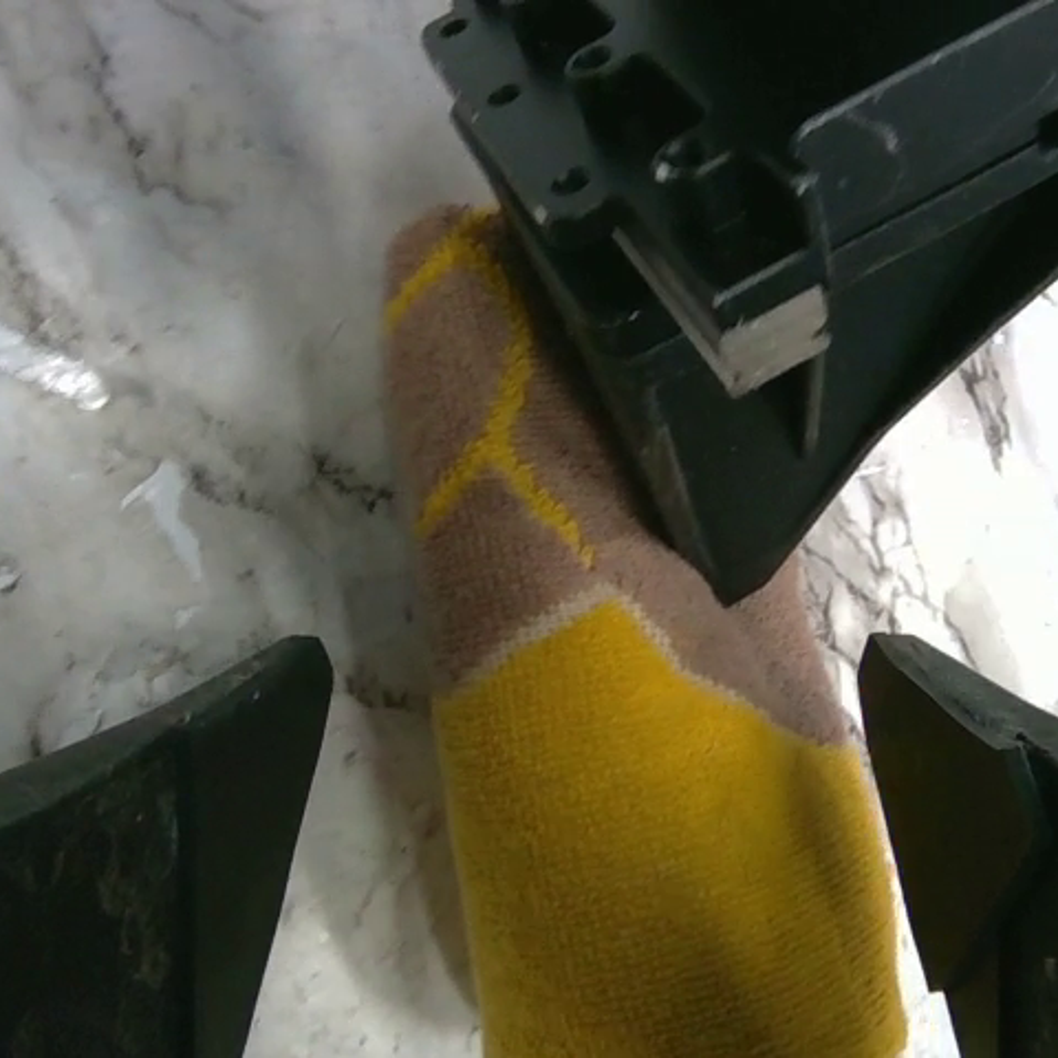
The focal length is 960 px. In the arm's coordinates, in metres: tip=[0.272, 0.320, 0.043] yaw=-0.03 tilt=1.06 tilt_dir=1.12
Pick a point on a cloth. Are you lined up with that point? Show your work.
Cloth: at (673, 871)
Spot straight below the gripper: (593, 653)
Gap right in the image ≈ -0.003 m
Gap up in the image ≈ -0.028 m
Image right, in the arm's axes = (cos(yaw), sin(yaw)) = (cos(-0.03), sin(-0.03)) = (1.000, -0.030)
Image up, in the arm's axes = (-sin(yaw), cos(yaw)) = (0.030, 1.000)
Move = gap right × image right + gap up × image up = -0.003 × (1.000, -0.030) + (-0.028) × (0.030, 1.000) = (-0.004, -0.028) m
New position = tip + move = (0.272, 0.320) + (-0.004, -0.028) = (0.268, 0.292) m
Distance to move = √((-0.004)² + (-0.028)²) = 0.028 m
Lined up (within 0.02 m)? 0.028 ≥ 0.02, so no
